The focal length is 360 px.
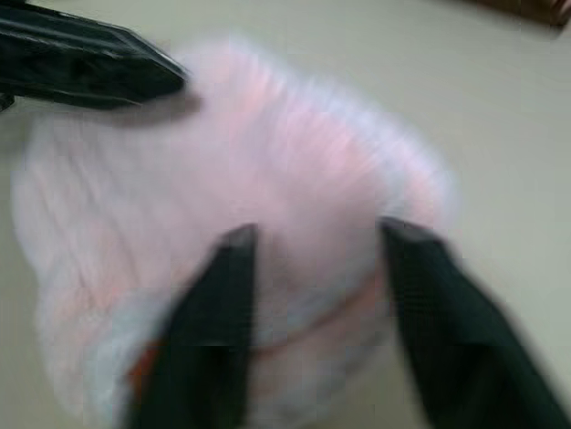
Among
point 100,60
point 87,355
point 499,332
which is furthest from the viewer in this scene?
point 100,60

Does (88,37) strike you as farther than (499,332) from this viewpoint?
Yes

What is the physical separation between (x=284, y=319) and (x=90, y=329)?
0.052 metres

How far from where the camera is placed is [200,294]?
7.2 centimetres

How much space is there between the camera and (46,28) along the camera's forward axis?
11.7cm

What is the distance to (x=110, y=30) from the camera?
0.436ft

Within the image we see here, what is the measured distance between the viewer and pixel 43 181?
14.0 cm

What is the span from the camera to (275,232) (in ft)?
0.370

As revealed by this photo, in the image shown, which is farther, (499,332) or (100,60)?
(100,60)

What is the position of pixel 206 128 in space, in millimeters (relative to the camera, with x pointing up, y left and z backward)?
(37, 34, -154)

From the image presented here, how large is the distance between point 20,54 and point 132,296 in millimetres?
88

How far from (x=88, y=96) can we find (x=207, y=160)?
1.93 inches

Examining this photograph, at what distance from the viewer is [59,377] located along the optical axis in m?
0.091

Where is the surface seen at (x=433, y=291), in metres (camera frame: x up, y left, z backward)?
(-0.015, -0.029, -0.071)

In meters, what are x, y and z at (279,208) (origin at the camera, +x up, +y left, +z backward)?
(0.002, 0.002, -0.119)

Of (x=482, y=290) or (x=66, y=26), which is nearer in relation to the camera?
(x=482, y=290)

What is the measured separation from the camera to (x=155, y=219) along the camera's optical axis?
0.123 metres

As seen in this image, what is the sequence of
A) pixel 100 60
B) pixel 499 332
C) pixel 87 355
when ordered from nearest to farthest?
1. pixel 499 332
2. pixel 87 355
3. pixel 100 60

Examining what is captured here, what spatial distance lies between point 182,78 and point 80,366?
10.5 cm

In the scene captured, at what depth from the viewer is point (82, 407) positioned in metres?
0.086

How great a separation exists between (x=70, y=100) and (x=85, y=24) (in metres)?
0.028

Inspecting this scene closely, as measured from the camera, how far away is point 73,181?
14.0cm

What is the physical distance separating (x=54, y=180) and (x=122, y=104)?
4.1cm
